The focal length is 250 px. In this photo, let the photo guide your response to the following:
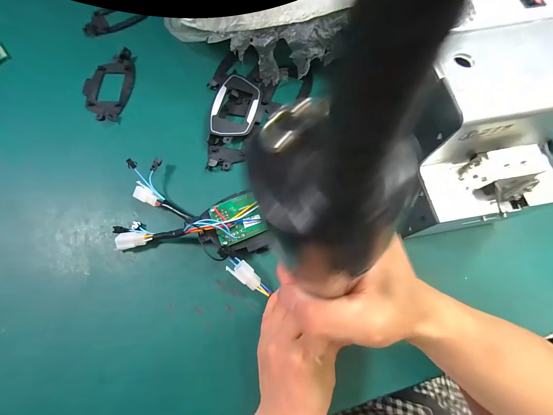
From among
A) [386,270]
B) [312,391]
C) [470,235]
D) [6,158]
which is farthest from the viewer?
[6,158]

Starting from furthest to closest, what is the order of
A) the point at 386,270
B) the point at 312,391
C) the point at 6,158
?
1. the point at 6,158
2. the point at 312,391
3. the point at 386,270

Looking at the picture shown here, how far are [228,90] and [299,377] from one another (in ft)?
1.14

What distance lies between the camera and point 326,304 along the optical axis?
0.12 m

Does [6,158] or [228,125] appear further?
[6,158]

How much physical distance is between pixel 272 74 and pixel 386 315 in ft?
1.12

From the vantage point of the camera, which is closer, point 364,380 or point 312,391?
point 312,391

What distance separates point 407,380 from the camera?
241 mm

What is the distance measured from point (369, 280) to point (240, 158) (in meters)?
0.25

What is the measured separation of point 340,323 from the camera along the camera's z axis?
0.12m

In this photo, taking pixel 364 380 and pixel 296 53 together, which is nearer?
pixel 364 380

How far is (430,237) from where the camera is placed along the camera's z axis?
0.29 m

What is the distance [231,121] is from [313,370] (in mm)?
296

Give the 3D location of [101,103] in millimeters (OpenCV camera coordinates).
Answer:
(-251, -149, 352)

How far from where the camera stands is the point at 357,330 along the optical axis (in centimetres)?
11.5

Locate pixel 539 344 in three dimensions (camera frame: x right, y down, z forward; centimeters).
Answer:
(19.5, 10.1, 18.2)

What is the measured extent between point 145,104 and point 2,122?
1.179 feet

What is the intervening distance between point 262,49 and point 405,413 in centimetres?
54.2

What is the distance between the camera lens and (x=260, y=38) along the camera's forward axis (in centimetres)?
32.3

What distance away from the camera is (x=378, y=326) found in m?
0.12

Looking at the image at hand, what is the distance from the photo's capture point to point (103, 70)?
0.38 metres

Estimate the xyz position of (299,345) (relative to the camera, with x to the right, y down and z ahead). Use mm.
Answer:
(18, 107, 192)

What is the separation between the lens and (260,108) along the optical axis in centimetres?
34.6
